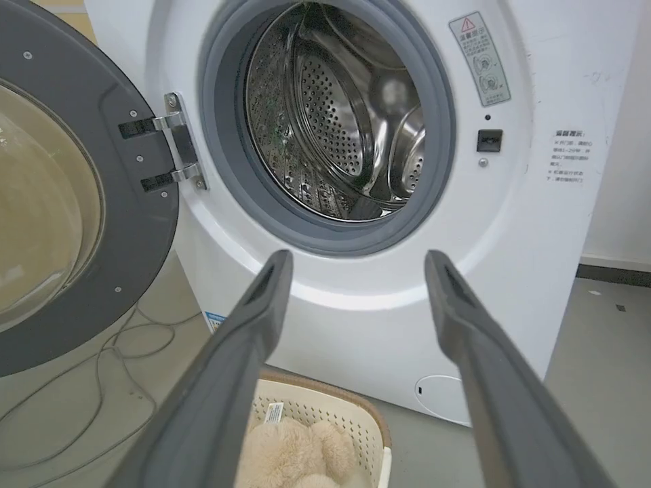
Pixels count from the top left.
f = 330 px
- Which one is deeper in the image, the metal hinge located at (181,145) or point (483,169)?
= metal hinge located at (181,145)
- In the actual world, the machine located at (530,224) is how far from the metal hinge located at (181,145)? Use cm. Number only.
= 46.0
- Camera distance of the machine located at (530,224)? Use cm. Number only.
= 31.5
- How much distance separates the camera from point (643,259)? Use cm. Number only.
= 70.3
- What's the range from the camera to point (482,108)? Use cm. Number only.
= 30.1
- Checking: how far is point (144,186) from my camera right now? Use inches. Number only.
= 18.5
